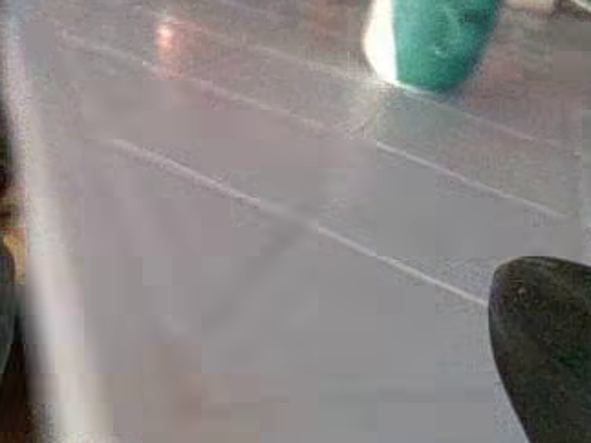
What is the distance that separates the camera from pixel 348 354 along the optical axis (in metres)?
0.211

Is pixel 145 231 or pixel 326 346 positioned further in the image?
pixel 145 231

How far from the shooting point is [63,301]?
0.685ft

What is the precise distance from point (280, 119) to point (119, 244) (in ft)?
0.514

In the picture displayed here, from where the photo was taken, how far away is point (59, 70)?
37.5 cm

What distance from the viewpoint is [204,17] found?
52.9cm

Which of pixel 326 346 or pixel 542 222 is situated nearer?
pixel 326 346

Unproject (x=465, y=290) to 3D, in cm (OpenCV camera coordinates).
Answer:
(5.7, 2.3, 26.2)

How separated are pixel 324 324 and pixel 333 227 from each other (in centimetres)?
6.8

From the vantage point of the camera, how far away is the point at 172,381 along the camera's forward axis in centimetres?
18.5

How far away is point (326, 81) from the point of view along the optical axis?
447mm

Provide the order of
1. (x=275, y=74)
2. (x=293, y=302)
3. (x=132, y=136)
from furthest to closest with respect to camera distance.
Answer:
(x=275, y=74) → (x=132, y=136) → (x=293, y=302)

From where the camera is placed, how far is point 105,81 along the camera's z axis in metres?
0.373

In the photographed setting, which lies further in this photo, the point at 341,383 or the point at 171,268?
the point at 171,268

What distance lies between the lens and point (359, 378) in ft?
0.664

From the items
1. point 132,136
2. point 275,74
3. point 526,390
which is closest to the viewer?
point 526,390

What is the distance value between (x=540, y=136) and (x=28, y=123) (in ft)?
0.933

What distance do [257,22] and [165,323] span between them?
377mm

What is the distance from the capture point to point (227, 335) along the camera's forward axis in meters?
0.206

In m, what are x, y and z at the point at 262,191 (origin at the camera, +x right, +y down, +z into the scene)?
(-0.014, -0.012, 0.298)

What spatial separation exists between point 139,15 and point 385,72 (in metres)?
0.172

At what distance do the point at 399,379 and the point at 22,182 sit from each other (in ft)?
0.529

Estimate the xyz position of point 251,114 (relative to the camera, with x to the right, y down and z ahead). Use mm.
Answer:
(-22, -53, 373)
